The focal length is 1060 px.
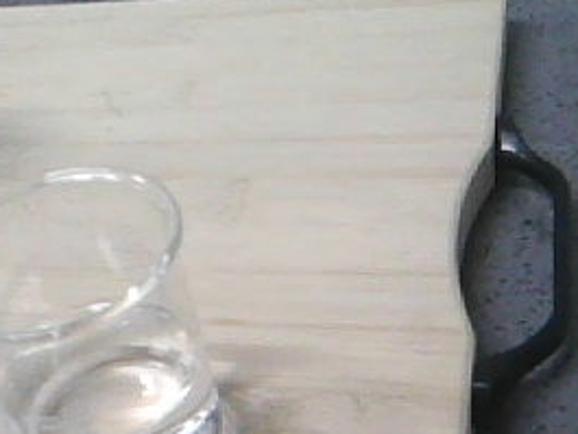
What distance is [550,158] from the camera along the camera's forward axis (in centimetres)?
32.3

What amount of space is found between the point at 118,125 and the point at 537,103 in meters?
0.13

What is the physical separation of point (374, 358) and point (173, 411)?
57 millimetres

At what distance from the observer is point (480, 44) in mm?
345

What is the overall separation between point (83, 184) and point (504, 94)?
0.19 metres

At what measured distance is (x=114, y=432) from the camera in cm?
19.3

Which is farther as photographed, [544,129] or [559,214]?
[544,129]

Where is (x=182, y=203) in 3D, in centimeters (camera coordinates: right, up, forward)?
(-3.0, 0.4, 30.0)

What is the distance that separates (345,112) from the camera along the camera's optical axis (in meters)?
0.33

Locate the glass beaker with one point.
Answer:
[83,358]

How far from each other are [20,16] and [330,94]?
0.15 m

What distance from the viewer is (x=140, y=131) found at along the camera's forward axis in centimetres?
33.5

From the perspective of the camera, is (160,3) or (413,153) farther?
(160,3)

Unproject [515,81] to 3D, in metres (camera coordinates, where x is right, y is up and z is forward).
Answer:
(0.075, 0.045, 0.360)

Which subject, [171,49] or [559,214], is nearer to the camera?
[559,214]

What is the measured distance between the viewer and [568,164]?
319mm

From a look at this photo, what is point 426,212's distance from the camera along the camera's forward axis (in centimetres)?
28.0

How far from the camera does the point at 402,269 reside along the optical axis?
263 millimetres
